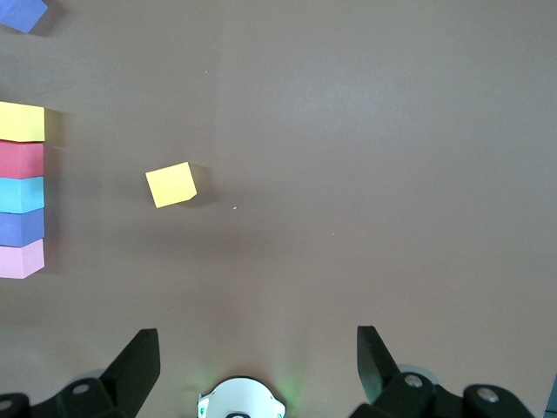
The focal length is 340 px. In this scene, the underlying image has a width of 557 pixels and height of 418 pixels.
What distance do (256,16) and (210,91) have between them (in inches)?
5.88

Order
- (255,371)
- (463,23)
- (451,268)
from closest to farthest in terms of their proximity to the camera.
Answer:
(463,23) → (451,268) → (255,371)

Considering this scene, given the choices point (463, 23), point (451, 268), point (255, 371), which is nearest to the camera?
point (463, 23)

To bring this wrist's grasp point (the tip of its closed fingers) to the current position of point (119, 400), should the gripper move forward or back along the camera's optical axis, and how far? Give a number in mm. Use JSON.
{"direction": "back", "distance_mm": 48}

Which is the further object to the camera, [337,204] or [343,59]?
[337,204]

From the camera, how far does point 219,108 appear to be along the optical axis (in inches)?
23.76

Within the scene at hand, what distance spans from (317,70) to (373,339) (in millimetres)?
546

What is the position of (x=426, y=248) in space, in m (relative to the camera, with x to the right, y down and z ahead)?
(0.288, 0.076, 0.665)

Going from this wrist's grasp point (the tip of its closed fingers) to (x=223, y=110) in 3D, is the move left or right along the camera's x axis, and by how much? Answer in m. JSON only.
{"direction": "left", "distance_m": 0.092}

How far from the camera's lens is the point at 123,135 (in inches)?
24.12

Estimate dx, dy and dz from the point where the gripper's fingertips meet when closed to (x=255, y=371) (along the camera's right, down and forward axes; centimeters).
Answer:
(-4.4, 28.8, 56.0)

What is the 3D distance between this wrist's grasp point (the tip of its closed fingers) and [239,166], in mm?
488

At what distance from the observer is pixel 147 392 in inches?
5.26

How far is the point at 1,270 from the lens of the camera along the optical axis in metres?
0.60

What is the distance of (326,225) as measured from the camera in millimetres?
653

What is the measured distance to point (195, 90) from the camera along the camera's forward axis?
596 mm

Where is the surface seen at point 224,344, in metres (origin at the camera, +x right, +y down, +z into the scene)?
(-0.120, 0.283, 0.709)

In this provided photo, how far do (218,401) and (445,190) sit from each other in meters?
0.62

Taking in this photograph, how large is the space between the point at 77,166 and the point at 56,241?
0.524ft

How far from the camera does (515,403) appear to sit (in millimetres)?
91

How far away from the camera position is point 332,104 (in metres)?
0.60

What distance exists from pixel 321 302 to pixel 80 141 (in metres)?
0.56

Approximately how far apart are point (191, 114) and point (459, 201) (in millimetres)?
528

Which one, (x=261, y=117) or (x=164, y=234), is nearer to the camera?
(x=261, y=117)

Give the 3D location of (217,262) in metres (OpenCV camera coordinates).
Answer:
(-0.126, 0.104, 0.668)

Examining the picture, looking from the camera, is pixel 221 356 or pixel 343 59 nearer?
pixel 343 59

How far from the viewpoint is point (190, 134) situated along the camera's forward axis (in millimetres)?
613
